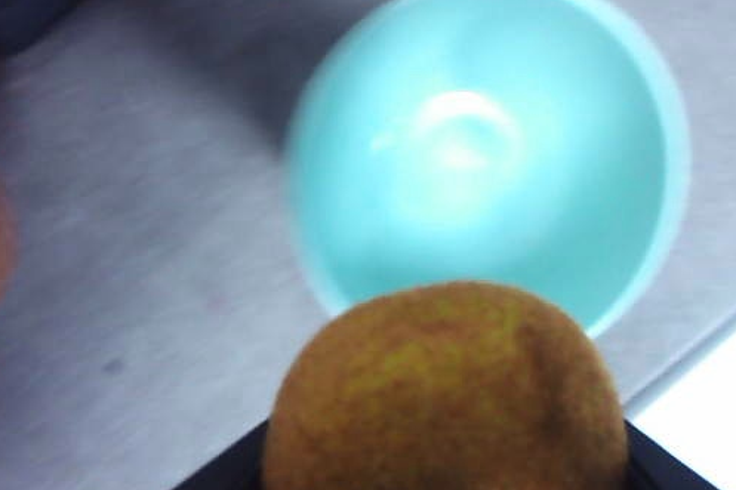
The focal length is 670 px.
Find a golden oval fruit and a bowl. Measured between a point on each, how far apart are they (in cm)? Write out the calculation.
Golden oval fruit: pixel (446, 458), depth ≈ 8.2 cm
Bowl: pixel (484, 151), depth ≈ 25.6 cm
Offset across the image ≈ 6.9 cm
Depth offset = 25.6 − 8.2 = 17.4 cm
Straight-line distance = √(offset across the image² + depth offset²) = √(6.9² + 17.4²) = 18.7 cm
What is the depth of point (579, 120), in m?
0.24
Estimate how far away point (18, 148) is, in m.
0.23
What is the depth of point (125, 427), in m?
0.26
